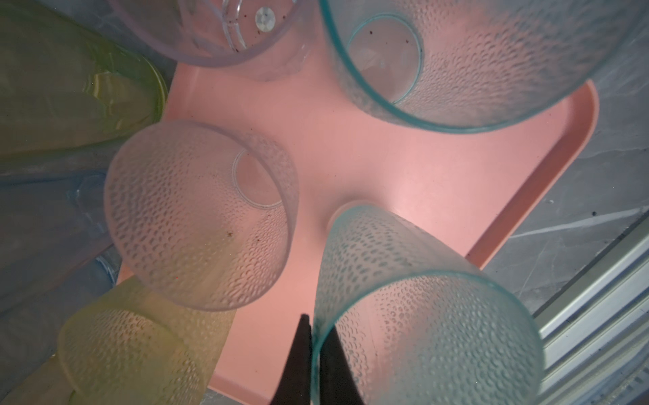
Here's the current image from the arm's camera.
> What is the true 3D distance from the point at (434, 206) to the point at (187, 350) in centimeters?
roughly 18.6 centimetres
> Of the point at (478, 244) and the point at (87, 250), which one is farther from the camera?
the point at (478, 244)
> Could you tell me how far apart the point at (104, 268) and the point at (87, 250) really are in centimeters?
roughly 7.8 centimetres
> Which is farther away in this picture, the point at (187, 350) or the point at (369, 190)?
the point at (369, 190)
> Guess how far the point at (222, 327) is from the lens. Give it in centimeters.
roughly 13.8 centimetres
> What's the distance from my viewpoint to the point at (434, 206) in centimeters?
roughly 18.4 centimetres
